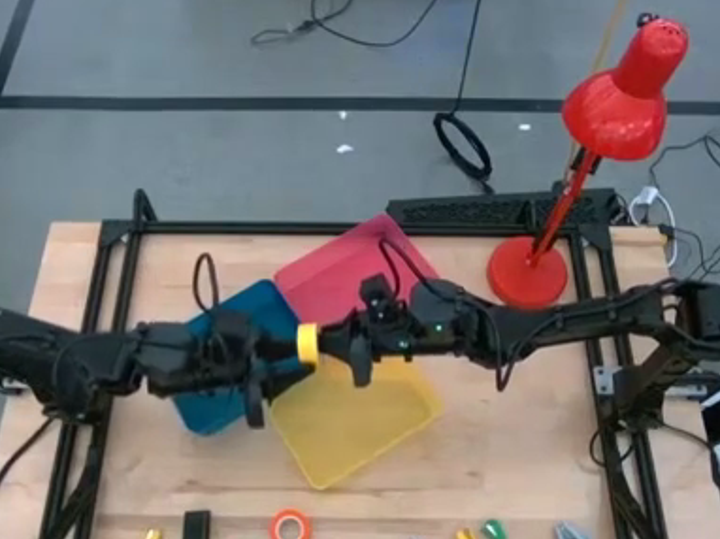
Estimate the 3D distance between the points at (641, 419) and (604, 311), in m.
0.306
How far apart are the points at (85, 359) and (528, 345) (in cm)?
54.8
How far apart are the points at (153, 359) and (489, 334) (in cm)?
40.9
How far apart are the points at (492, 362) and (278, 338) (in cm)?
28.3
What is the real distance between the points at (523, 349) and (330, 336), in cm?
24.7
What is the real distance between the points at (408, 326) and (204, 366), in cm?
26.3
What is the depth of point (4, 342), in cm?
69.9
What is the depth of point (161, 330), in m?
0.692
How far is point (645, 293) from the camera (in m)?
0.676
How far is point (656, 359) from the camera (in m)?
0.814
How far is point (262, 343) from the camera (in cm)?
80.7
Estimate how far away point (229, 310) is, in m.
0.747
